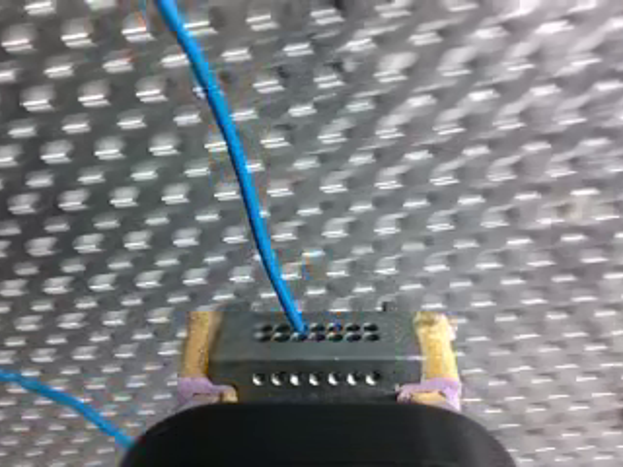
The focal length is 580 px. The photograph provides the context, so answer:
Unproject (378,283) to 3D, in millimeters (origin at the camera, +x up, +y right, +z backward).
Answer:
(-20, 28, -240)

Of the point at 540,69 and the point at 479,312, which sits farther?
the point at 479,312

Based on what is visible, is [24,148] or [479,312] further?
[479,312]

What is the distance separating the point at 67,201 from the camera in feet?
0.739

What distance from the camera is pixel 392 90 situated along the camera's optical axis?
0.196 metres

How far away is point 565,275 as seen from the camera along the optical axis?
23.5 cm

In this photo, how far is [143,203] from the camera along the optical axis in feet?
0.735

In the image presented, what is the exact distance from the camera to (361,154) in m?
0.209

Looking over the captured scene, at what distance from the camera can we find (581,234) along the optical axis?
0.224 meters

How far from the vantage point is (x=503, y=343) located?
0.840 feet

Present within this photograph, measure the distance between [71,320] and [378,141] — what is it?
0.157 m

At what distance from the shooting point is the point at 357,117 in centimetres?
20.2

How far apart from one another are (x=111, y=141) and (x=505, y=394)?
8.06 inches

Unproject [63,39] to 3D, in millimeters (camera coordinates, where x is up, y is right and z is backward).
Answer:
(62, -80, -192)

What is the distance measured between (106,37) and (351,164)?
91 millimetres

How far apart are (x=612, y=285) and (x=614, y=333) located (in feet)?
0.091
